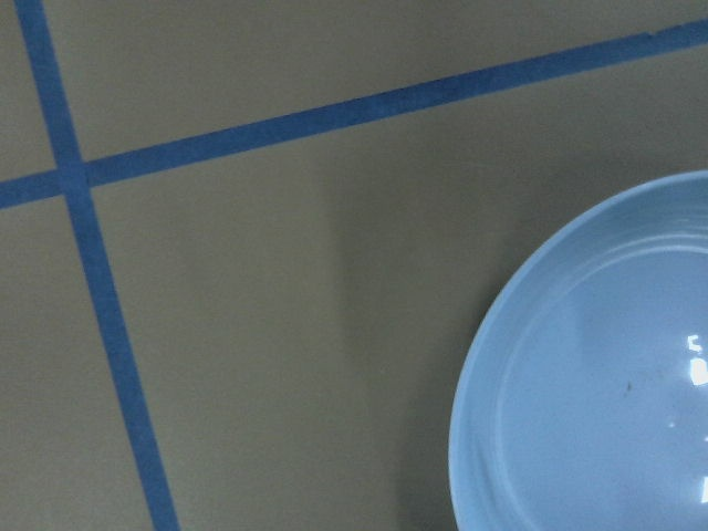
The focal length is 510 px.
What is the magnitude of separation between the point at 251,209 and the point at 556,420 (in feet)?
0.48

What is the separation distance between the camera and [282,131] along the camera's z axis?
0.20 metres

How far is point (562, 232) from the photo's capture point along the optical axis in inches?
7.29

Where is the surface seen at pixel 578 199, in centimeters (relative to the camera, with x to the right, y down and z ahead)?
(9.0, -2.8, 20.8)

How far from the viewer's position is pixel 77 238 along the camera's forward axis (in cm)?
19.8

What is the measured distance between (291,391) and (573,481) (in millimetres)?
119

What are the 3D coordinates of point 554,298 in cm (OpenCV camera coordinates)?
(7.8, 1.2, 20.1)

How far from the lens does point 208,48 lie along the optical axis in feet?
0.64

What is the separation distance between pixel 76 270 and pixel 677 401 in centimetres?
24.5

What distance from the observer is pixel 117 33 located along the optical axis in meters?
0.19

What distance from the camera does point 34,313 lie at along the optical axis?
0.652ft

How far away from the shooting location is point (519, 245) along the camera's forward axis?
0.21 m

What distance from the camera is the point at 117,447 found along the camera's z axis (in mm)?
204

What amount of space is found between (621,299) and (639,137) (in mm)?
66

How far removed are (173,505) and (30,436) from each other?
6.2 centimetres

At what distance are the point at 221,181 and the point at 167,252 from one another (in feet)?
0.11

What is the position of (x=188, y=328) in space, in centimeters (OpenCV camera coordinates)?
(-6.5, 2.3, 20.2)

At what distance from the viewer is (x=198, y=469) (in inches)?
8.13
